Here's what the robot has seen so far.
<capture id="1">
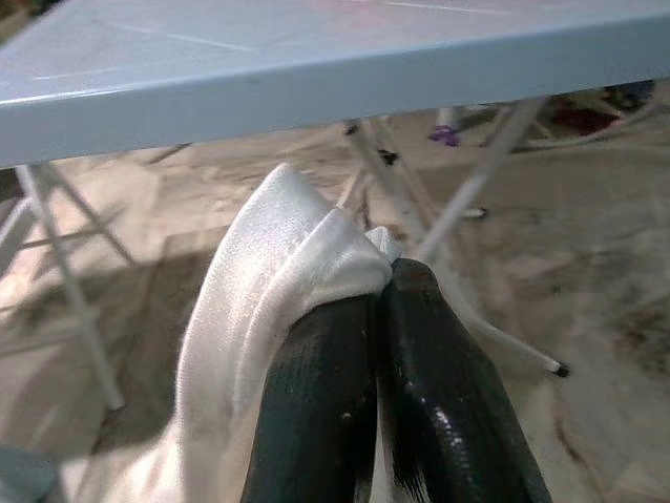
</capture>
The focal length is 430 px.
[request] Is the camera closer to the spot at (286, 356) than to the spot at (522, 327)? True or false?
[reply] True
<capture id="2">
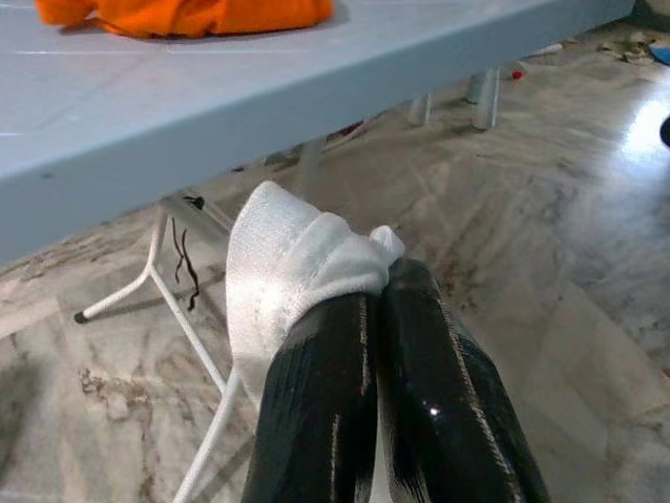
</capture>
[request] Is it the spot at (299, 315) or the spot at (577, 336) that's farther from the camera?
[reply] The spot at (577, 336)
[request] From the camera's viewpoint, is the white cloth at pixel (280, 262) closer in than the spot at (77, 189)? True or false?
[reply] True
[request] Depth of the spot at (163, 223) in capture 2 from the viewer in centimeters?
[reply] 93.3 centimeters
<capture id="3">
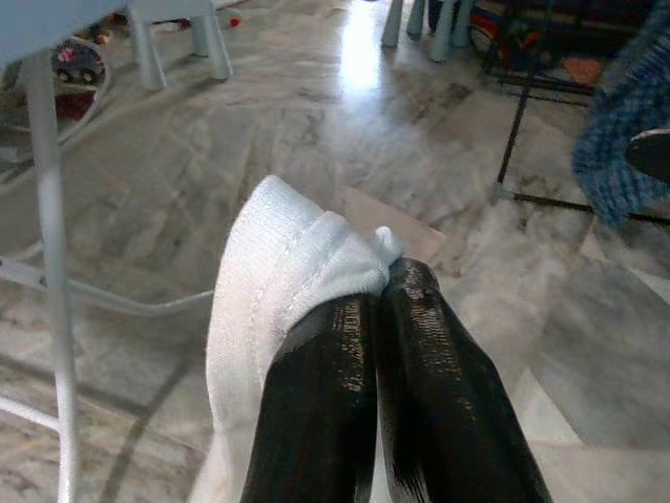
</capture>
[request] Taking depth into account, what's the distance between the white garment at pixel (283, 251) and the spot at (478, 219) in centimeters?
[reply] 113.5 centimeters
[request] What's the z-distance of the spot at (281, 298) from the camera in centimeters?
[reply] 7.8 centimeters
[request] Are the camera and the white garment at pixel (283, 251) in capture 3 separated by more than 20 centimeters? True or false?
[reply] False
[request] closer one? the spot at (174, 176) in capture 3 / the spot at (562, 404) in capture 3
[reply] The spot at (562, 404) in capture 3
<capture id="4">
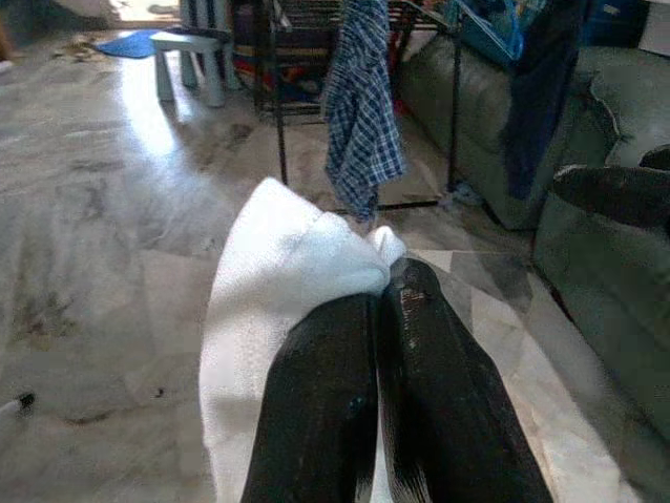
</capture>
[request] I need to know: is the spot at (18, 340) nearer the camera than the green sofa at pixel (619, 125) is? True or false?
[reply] False
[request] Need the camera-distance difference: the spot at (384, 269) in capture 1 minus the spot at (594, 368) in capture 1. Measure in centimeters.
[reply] -77.6 centimeters
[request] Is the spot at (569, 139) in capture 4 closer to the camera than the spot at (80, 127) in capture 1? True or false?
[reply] False
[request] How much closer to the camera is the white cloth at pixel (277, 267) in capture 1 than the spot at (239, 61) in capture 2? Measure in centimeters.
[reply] 17.9 centimeters
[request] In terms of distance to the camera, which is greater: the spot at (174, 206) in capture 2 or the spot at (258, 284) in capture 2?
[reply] The spot at (174, 206) in capture 2
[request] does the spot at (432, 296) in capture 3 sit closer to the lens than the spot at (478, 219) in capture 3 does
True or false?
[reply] True
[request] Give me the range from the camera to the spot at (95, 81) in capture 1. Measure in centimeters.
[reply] 26.0 centimeters
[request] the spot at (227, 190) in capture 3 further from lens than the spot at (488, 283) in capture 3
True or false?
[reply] True
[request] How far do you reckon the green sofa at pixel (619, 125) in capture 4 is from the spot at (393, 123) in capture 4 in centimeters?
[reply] 43.9 centimeters
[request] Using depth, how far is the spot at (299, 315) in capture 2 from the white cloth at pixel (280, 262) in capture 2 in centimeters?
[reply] 1.4 centimeters
